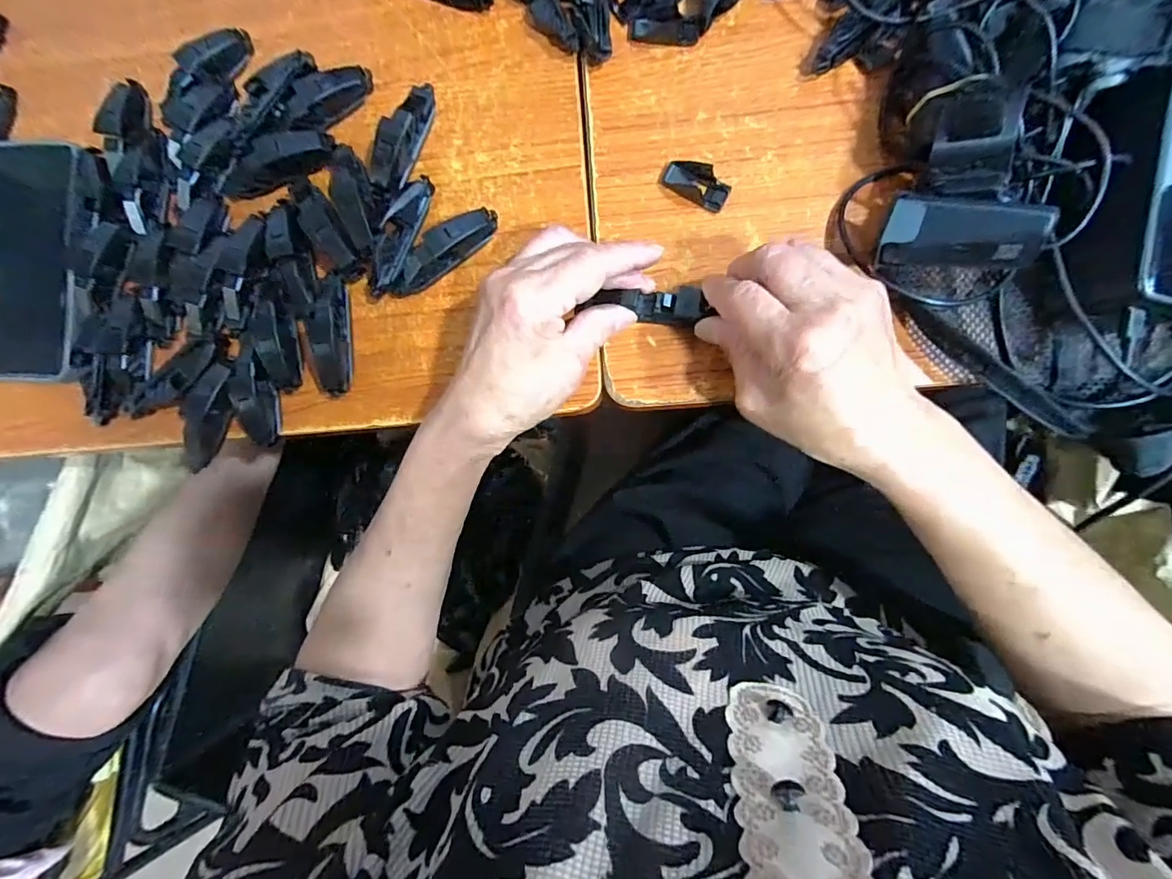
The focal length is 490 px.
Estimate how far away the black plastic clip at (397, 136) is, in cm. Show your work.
Edge pixels: (430, 84), (381, 200)
True size ≈ 8.2 cm
Apparent size = √((430 − 381)² + (200 − 84)²) = 126 px
Depth = focal length × true size / apparent size = 490 × 8.2 / 126 = 31.9 cm
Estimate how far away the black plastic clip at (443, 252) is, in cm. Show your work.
Edge pixels: (388, 293), (496, 215)
True size ≈ 8.5 cm
Apparent size = √((496 − 388)² + (293 − 215)²) = 133 px
Depth = focal length × true size / apparent size = 490 × 8.5 / 133 = 31.3 cm
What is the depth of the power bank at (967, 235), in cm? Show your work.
Edge pixels: (881, 230), (1051, 236)
True size ≈ 9.0 cm
Apparent size = √((1051 − 881)² + (236 − 230)²) = 170 px
Depth = focal length × true size / apparent size = 490 × 9.0 / 170 = 25.9 cm
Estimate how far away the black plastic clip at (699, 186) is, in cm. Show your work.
Edge pixels: (665, 166), (727, 198)
True size ≈ 4.4 cm
Apparent size = √((727 − 665)² + (198 − 166)²) = 70 px
Depth = focal length × true size / apparent size = 490 × 4.4 / 70 = 30.8 cm
